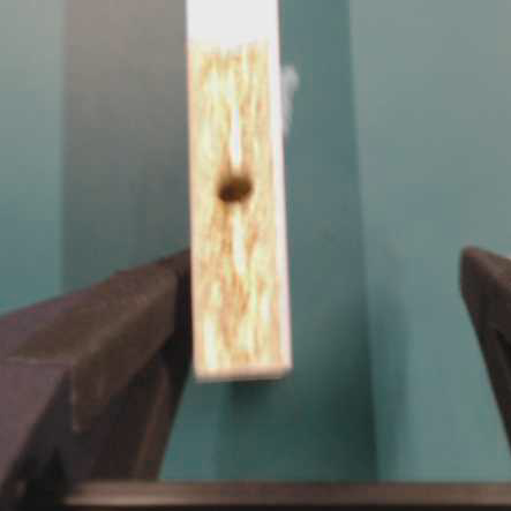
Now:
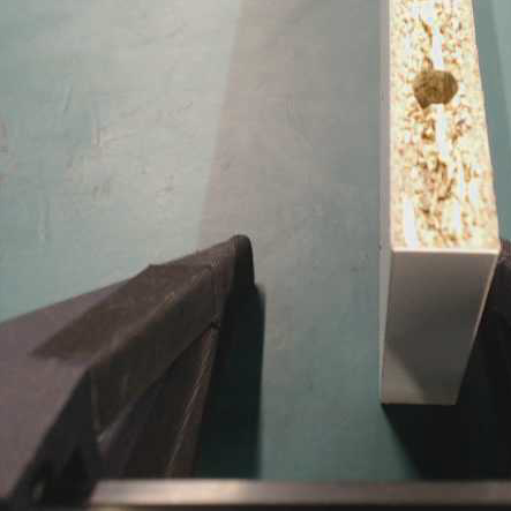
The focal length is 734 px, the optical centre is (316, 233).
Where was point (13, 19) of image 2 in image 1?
out of view
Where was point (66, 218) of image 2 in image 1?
out of view
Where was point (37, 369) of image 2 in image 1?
on the gripper
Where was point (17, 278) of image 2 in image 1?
out of view
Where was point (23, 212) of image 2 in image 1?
out of view
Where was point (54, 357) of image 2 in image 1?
on the gripper
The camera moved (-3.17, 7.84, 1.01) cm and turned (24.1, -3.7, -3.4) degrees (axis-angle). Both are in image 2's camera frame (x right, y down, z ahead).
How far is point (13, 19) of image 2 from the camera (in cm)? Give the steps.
Match in image 1: out of view, so can't triangulate
Estimated depth: about 18.8 cm
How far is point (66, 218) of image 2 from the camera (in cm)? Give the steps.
Match in image 1: out of view, so can't triangulate
Estimated depth: about 15.5 cm
